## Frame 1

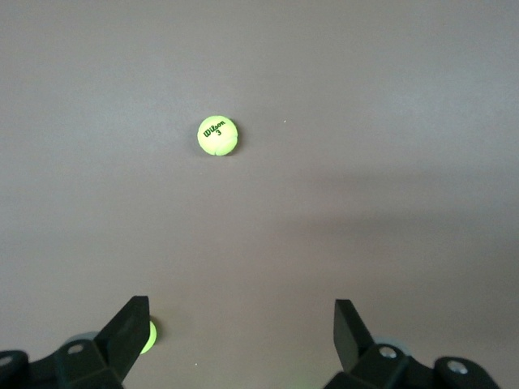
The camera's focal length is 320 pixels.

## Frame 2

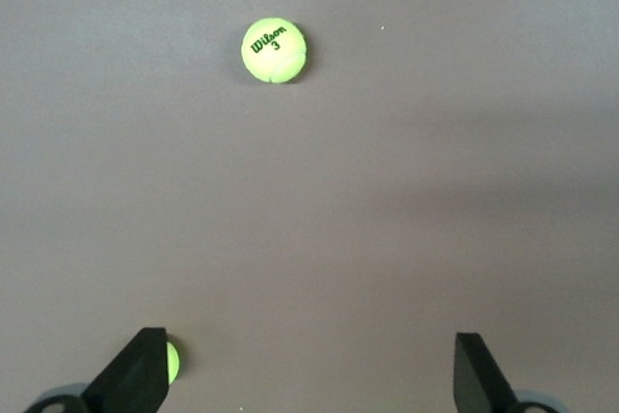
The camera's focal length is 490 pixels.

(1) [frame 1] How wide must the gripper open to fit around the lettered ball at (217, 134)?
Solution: 6.9 centimetres
